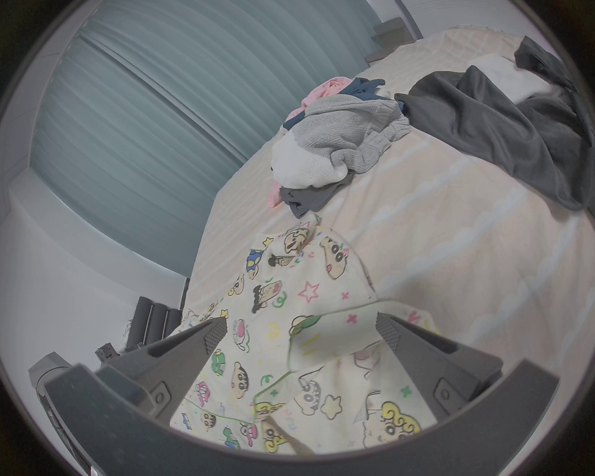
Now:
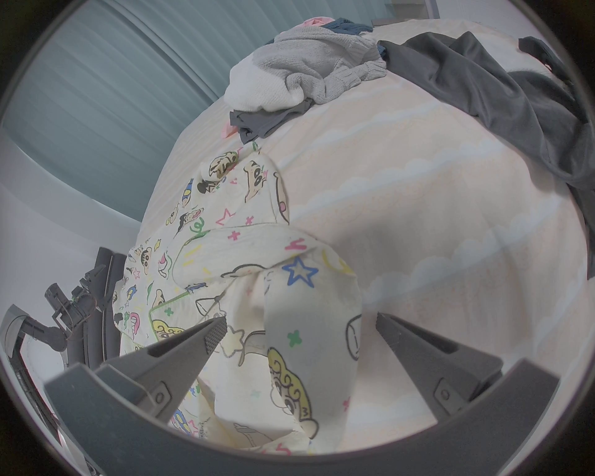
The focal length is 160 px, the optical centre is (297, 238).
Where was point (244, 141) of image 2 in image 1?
[296, 214]
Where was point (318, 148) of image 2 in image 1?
[376, 227]
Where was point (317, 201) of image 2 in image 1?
[389, 281]
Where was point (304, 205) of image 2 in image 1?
[378, 285]
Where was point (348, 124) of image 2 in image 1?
[396, 197]
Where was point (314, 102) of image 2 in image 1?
[355, 172]
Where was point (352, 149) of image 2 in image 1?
[407, 227]
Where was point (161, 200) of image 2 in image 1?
[212, 263]
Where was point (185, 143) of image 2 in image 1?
[225, 206]
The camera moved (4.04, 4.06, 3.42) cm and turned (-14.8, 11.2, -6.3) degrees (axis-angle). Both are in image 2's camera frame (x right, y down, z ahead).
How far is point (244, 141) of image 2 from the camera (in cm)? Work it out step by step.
In image 1: (296, 214)
Lens distortion: too large to triangulate
Estimated depth: about 23.0 cm
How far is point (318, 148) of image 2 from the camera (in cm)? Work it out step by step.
In image 1: (376, 227)
Lens distortion: too large to triangulate
Estimated depth: about 15.4 cm
